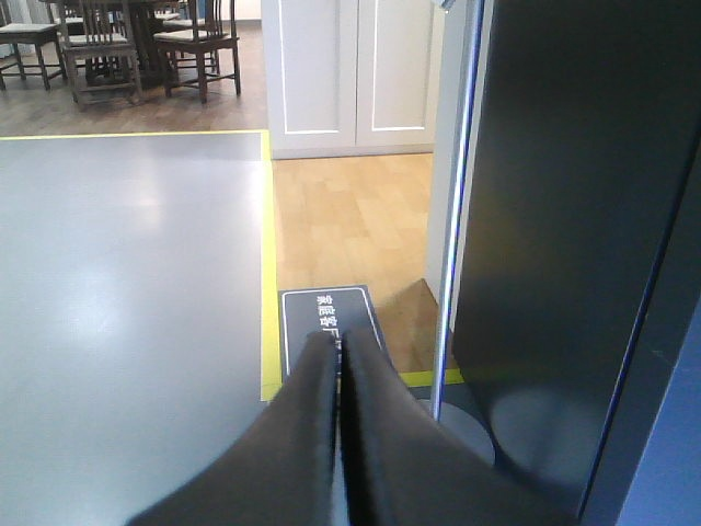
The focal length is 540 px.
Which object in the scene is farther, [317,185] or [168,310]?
[317,185]

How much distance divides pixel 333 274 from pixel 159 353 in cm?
63.4

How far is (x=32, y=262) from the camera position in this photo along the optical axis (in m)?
1.987

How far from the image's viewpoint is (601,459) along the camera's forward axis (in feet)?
2.581

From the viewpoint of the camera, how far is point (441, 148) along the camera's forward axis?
1581 millimetres

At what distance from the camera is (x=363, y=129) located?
2877 mm

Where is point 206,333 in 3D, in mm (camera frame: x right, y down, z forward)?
(-381, 281, 1594)

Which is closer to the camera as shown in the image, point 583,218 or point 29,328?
point 583,218

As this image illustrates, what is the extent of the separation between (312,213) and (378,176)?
488 millimetres

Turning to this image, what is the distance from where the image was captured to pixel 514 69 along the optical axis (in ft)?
3.254

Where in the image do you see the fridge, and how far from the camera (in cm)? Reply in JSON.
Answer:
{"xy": [570, 219], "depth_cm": 83.2}

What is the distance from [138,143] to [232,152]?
606 mm

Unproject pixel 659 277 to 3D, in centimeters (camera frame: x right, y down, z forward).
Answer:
(38.9, 4.7, 64.7)

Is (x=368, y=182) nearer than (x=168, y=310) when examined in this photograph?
No

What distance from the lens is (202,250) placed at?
2017 mm

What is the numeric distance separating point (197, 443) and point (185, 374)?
9.41 inches

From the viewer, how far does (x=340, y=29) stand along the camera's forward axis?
8.660ft

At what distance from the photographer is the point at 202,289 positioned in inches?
70.70
